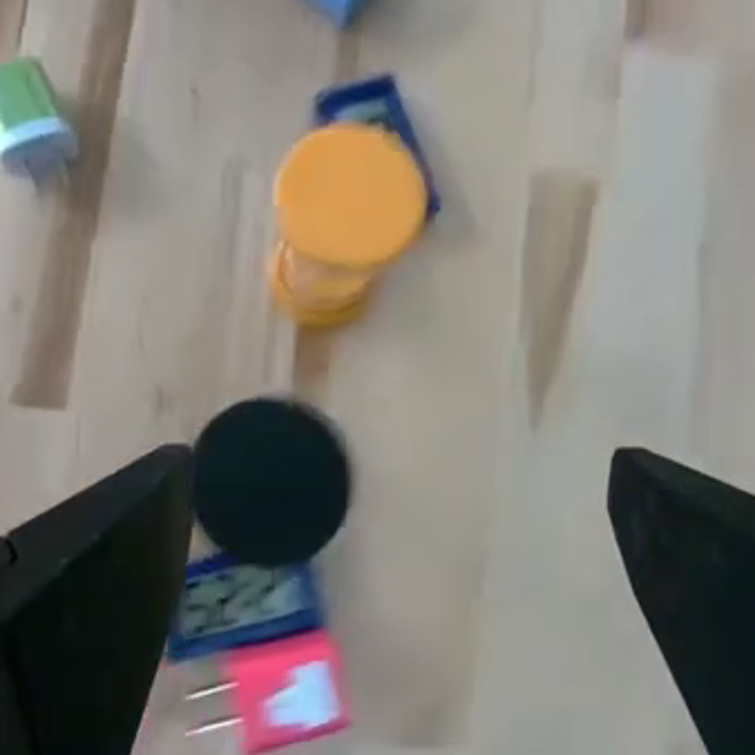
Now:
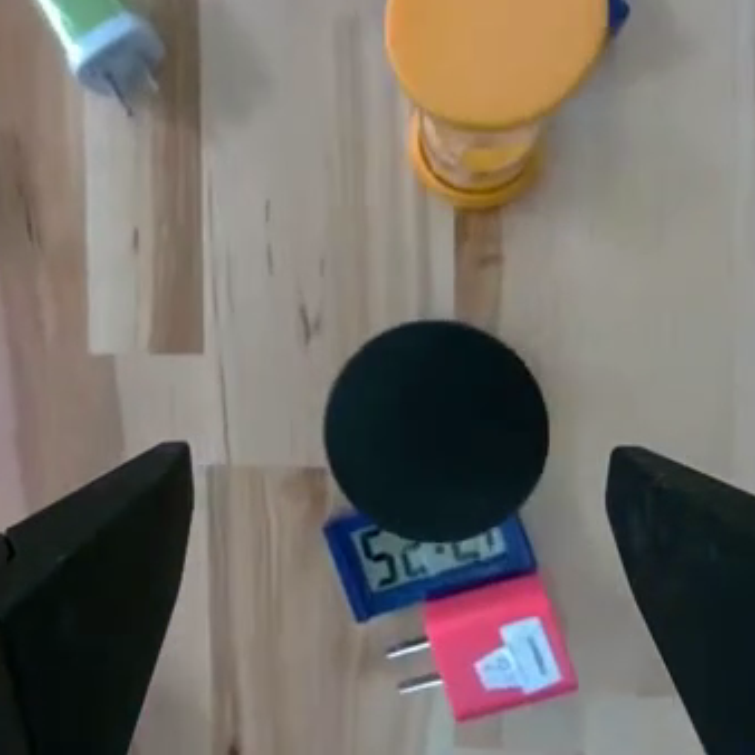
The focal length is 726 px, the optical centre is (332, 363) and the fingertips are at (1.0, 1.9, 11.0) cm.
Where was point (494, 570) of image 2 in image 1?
[291, 624]
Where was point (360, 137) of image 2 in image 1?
[231, 253]
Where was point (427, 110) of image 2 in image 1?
[292, 244]
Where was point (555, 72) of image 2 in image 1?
[389, 237]
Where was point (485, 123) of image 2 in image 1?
[333, 262]
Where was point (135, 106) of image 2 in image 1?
[44, 191]
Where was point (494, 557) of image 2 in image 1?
[292, 613]
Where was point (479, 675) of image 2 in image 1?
[270, 711]
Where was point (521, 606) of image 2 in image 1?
[312, 652]
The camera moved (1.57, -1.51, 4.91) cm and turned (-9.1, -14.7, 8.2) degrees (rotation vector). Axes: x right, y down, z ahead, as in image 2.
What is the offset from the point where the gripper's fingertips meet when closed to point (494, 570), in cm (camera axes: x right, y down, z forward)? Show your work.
Match in image 1: (291, 624)
Lens distortion: small
Corrected for the turn = (291, 624) rotated by (9.1, 14.7, -8.2) degrees = (506, 494)
Shift in y = 494 − 570 = -76 px
Pixels from centre = 494 − 363 = 131 px
Depth = (focal length × move down − pixels from centre × move ahead) ÷ shift = (726 × (-1.51) − 131 × 4.91) ÷ (-76) = (-1096.26 − 643.21) ÷ (-76) = -1739.47 ÷ (-76) = 22.9 cm
Right of the camera = (x − centre x) × depth ÷ focal length = (494 − 332) × 22.9 ÷ 726 = 5.1 cm
Down from the camera = (y − centre y) × depth ÷ focal length = (570 − 363) × 22.9 ÷ 726 = 6.5 cm
From the fingertips = (right, down, depth) − fingertips = (5.1, 6.5, 22.9) − (1.0, 1.9, 11.0) = (4.1, 4.6, 11.9) cm
Would closing now pinch that exact spot? no
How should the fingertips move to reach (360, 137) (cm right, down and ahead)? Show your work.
Match in image 1: (231, 253)
Lens distortion: small
Corrected for the turn = (231, 253) rotated by (9.1, 14.7, -8.2) degrees = (394, 135)
Shift in x = 394 − 360 = 34 px
Pixels from centre = 394 − 332 = 62 px
Depth = (focal length × move right − pixels from centre × move ahead) ÷ shift = (726 × 1.57 − 62 × 4.91) ÷ 34 = (1139.82 − 304.42) ÷ 34 = 835.4 ÷ 34 = 24.6 cm
Right of the camera = (x − centre x) × depth ÷ focal length = (360 − 332) × 24.6 ÷ 726 = 0.9 cm
Down from the camera = (y − centre y) × depth ÷ focal length = (137 − 363) × 24.6 ÷ 726 = -7.7 cm
From the fingertips = (right, down, depth) − fingertips = (0.9, -7.7, 24.6) − (1.0, 1.9, 11.0) = (-0.1, -9.6, 13.6) cm
Would closing now pinch that exact spot? no
